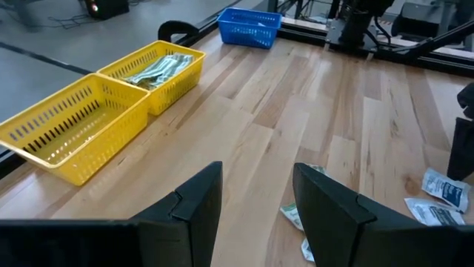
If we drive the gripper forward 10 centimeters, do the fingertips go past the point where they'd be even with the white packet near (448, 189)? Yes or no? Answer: no
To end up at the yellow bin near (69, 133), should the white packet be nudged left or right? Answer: left
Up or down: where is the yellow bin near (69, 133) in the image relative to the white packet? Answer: up
